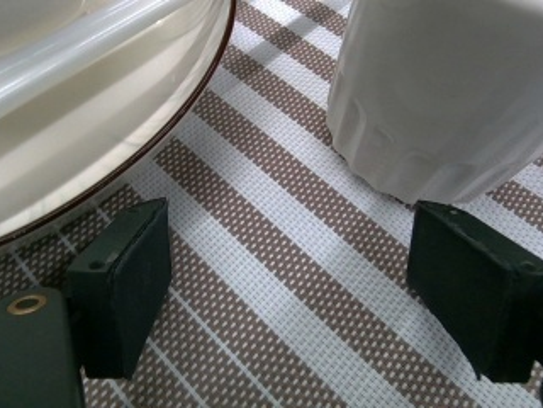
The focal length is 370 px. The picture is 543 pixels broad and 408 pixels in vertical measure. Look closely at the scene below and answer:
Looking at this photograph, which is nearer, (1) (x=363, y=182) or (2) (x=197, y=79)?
(2) (x=197, y=79)

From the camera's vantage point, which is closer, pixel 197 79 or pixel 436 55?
pixel 436 55

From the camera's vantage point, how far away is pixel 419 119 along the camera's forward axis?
0.08m

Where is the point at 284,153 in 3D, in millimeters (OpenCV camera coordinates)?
(4, -17, 123)

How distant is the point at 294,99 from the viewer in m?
0.13

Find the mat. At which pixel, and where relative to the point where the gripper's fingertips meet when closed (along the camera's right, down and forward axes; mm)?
[280,255], offset (-3, 8, -6)

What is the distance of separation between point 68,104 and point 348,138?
3.55 inches

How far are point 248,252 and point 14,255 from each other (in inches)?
2.67

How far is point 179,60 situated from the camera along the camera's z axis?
0.407ft

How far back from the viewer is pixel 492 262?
0.07 meters

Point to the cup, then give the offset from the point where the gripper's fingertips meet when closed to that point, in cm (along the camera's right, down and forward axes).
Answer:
(474, 84), offset (3.2, -3.0, -4.4)

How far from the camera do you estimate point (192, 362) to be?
0.307ft

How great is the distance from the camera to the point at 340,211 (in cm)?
11.5

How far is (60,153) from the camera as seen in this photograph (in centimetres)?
10.8

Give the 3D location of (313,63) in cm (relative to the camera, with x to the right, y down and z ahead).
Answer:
(1.6, -5.4, 14.2)

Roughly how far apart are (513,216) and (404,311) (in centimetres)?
4.9

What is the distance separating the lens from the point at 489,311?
69mm

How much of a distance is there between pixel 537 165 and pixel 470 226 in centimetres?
7.0

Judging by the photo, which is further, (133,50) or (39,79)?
(133,50)
